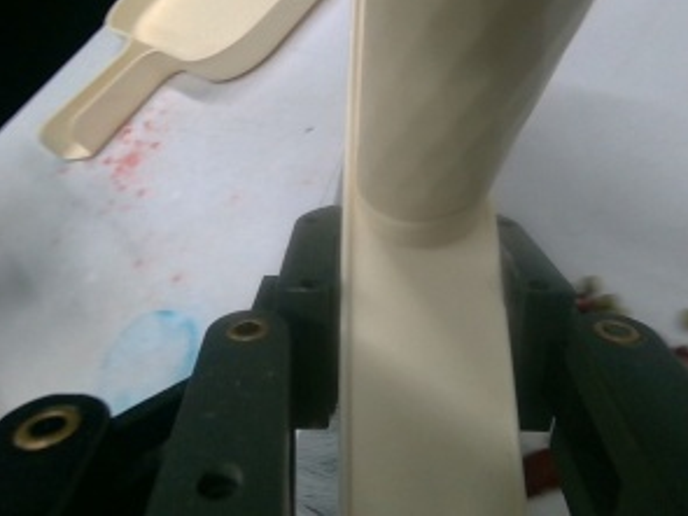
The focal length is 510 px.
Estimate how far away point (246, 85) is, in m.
0.262
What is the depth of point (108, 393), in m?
0.194
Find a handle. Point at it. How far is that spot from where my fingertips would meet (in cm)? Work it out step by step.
Where the fingertips would meet: at (403, 265), depth ≈ 11.2 cm
Handle: at (78, 134), depth ≈ 28.6 cm
Forward = object depth - fingertip depth = 28.6 - 11.2 = 17.4 cm
Right of the fingertips ≈ -17.0 cm
Down from the fingertips ≈ -6.4 cm
Straight-line distance = sqrt(forward^2 + right^2 + down^2) = sqrt(17.4^2 + (-17.0)^2 + (-6.4)^2) = 25.2 cm
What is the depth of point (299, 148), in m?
0.218
